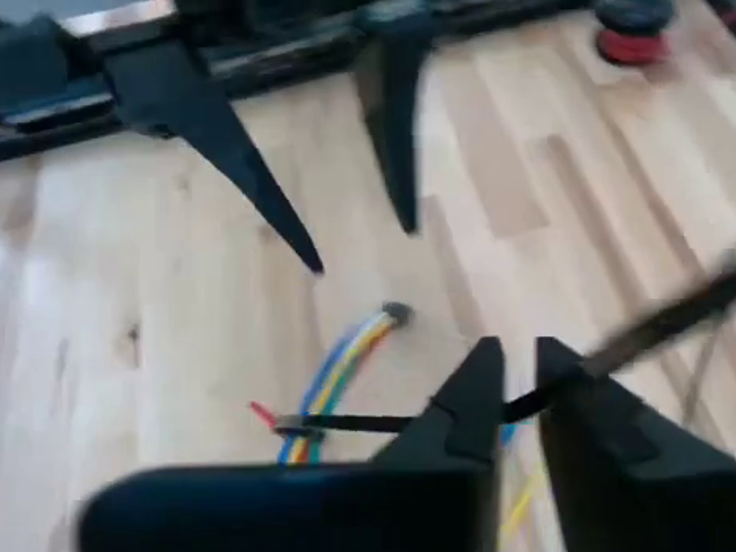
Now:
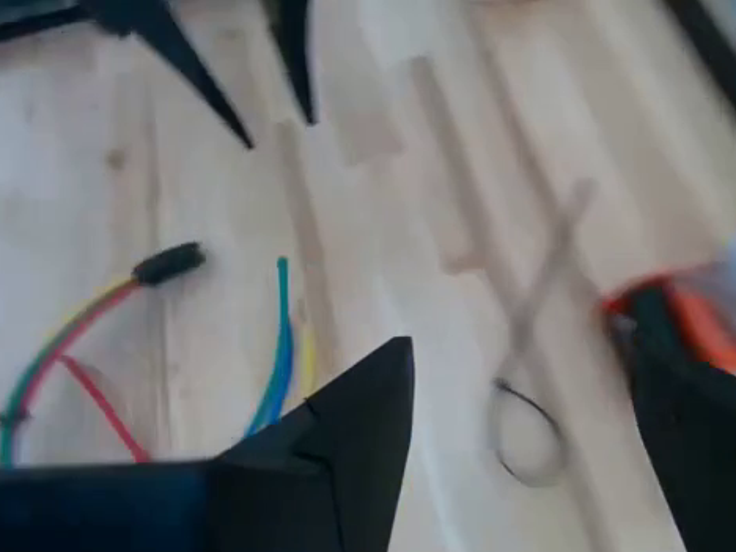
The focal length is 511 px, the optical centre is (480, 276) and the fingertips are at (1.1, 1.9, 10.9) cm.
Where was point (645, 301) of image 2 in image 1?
out of view
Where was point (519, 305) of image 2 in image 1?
[684, 381]
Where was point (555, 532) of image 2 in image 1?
out of view
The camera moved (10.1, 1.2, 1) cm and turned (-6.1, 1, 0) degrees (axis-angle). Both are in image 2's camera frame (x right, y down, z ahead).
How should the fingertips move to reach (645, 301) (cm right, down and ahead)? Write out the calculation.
In image 1: out of view, so can't triangulate
Depth ≈ 28.1 cm
Right of the camera = (x − centre x) × depth / focal length = (645 − 480) × 28.1 / 511 = 9.1 cm
Down from the camera = (y − centre y) × depth / focal length = (301 − 276) × 28.1 / 511 = 1.4 cm
Offset = (right, down, depth) − fingertips = (9.1, 1.4, 28.1) − (1.1, 1.9, 10.9) = (8.0, -0.5, 17.2) cm
Is that point where the fingertips would close? no
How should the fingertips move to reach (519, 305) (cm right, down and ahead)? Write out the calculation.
In image 1: (684, 381)
Lens distortion: small
With the camera's turn undone = (684, 381) rotated by (6.1, -1, 0) degrees = (671, 325)
Disparity in x = 671 − 519 = 152 px
Pixels from centre = 671 − 480 = 191 px
Depth = (focal length × move right − pixels from centre × move ahead) / disparity = (511 × 10.1 − 191 × 1) / 152 = (5161.1 − 191) / 152 = 4970.1 / 152 = 32.7 cm
Right of the camera = (x − centre x) × depth / focal length = (519 − 480) × 32.7 / 511 = 2.5 cm
Down from the camera = (y − centre y) × depth / focal length = (305 − 276) × 32.7 / 511 = 1.9 cm
Offset = (right, down, depth) − fingertips = (2.5, 1.9, 32.7) − (1.1, 1.9, 10.9) = (1.4, 0.0, 21.8) cm
Is that point where the fingertips would close? no
